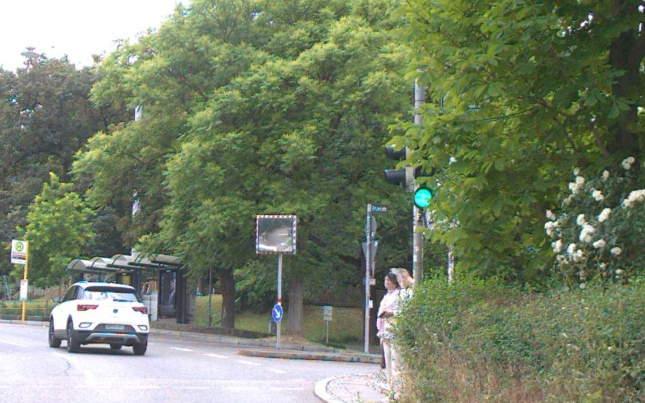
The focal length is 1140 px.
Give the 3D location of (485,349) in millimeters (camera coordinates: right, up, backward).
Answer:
(1350, -1180, -9619)

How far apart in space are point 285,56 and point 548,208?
24.3m

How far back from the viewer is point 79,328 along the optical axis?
24.2 m

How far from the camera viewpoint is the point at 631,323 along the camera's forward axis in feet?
22.6

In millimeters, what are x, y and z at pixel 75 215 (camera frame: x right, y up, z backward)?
(-12439, -639, -56591)

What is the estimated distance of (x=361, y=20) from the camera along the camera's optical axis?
33907 mm

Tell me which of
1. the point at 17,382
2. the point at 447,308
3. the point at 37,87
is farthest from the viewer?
the point at 37,87

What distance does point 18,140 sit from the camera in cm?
6659

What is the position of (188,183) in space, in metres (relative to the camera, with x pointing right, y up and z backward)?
(-3.93, 0.51, -33.20)

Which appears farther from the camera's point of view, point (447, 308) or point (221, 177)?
point (221, 177)

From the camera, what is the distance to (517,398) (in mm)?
8488

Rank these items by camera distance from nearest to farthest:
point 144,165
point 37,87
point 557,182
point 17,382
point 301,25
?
point 557,182, point 17,382, point 301,25, point 144,165, point 37,87

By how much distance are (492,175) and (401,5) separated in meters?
1.69

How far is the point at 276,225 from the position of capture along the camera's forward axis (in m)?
28.5

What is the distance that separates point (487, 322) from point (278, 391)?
21.2 feet

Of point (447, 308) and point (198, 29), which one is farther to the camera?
point (198, 29)

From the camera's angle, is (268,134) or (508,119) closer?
(508,119)

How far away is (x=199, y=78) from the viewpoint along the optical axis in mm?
34801

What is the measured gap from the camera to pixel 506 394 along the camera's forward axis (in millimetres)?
8747

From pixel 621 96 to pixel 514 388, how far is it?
3.33 metres

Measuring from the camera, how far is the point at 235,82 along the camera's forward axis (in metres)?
33.5

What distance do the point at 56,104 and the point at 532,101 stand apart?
59295 millimetres

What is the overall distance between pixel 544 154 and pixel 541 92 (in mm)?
1111
